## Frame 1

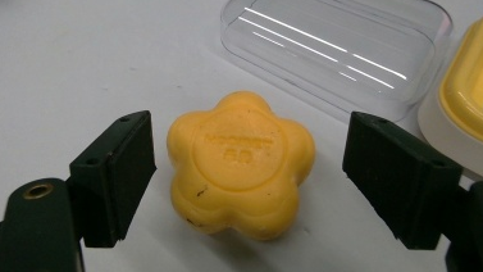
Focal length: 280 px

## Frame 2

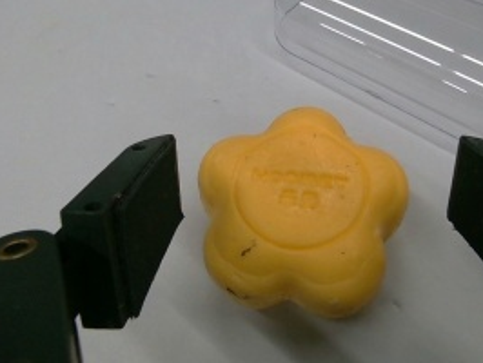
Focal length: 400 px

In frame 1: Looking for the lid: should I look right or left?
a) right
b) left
a
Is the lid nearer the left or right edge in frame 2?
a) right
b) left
a
